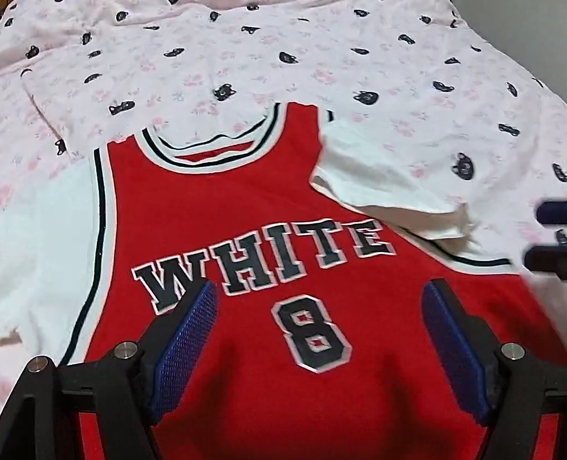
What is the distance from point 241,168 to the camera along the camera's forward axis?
26.2 cm

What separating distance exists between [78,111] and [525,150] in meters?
0.556

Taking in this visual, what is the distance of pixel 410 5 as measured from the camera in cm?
58.3

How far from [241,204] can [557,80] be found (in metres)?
1.509

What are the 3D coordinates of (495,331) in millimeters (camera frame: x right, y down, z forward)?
(134, 69, 175)

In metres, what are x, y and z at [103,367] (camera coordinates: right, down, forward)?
(-0.046, 0.036, 0.071)

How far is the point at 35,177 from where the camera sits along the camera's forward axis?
264 millimetres

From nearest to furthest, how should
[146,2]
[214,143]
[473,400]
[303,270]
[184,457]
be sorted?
[473,400] → [184,457] → [303,270] → [214,143] → [146,2]

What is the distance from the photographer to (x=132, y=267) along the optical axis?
0.198m

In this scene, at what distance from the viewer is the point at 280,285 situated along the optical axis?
0.653 feet

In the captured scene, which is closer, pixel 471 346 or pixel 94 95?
pixel 471 346

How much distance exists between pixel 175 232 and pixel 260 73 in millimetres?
256

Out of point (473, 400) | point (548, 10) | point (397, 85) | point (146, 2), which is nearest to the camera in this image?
point (473, 400)

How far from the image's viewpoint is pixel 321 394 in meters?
0.156

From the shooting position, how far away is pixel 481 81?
0.426 m

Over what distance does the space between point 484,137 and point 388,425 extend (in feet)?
1.104

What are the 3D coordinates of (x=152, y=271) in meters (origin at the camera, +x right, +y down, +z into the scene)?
(-0.082, 0.027, 0.197)

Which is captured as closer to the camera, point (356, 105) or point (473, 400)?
point (473, 400)

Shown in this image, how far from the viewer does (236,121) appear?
0.318 m

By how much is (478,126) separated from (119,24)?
0.674 metres

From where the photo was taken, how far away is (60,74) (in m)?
0.404

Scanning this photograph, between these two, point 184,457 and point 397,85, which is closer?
point 184,457

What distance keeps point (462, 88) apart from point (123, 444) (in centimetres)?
52.2
